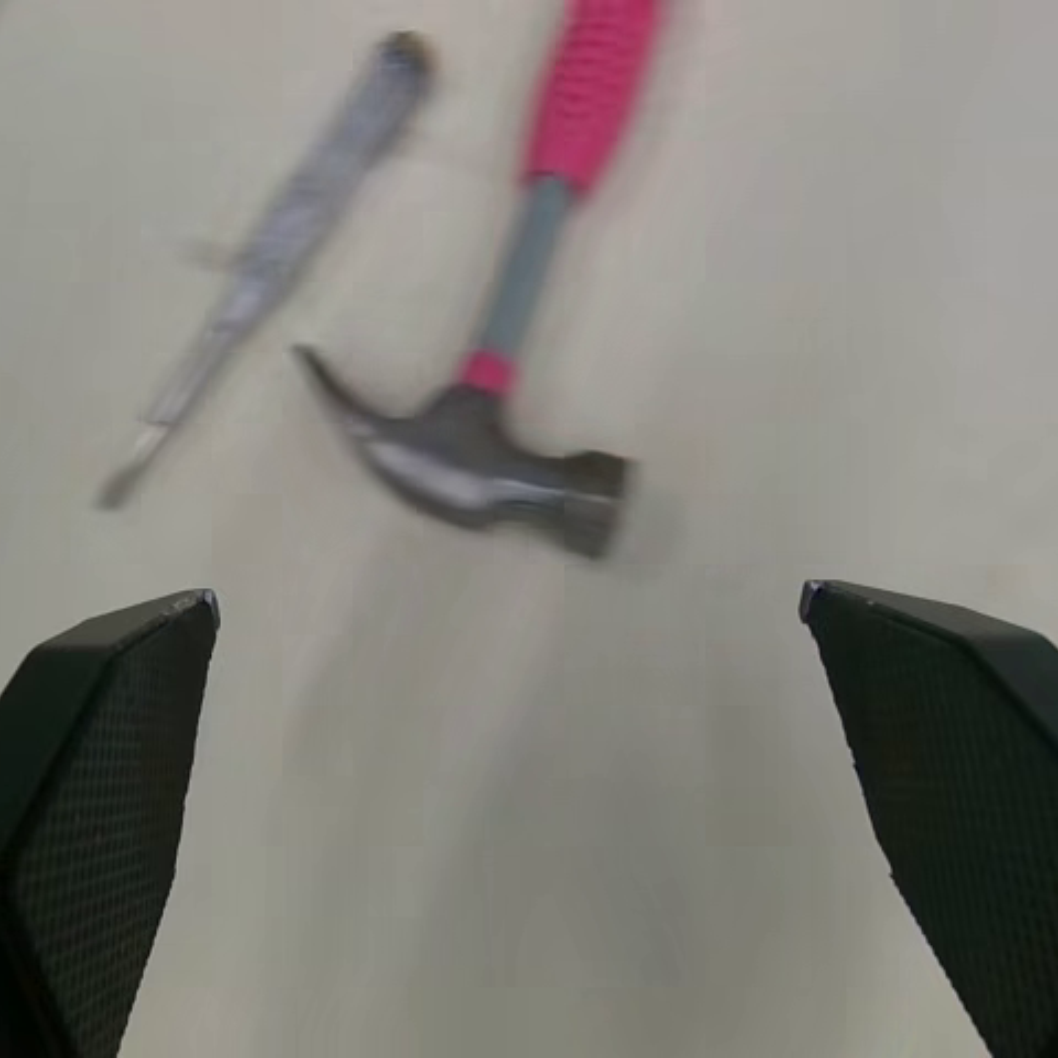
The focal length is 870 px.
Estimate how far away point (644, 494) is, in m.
0.18
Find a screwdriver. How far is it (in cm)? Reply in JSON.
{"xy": [395, 78], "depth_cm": 22.5}
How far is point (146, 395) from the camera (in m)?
0.21
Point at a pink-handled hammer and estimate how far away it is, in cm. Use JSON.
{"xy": [450, 457], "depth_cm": 18.6}
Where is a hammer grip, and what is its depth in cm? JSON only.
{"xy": [591, 82], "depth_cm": 19.6}
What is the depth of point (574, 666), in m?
0.17
